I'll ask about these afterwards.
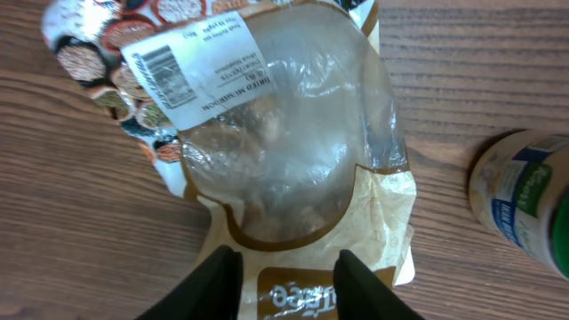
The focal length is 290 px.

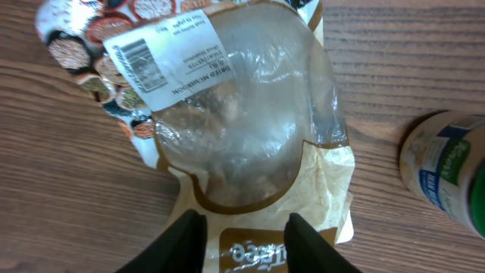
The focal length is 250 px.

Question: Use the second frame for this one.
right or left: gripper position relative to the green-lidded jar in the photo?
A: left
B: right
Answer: A

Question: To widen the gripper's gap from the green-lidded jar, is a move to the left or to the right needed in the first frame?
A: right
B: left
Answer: B

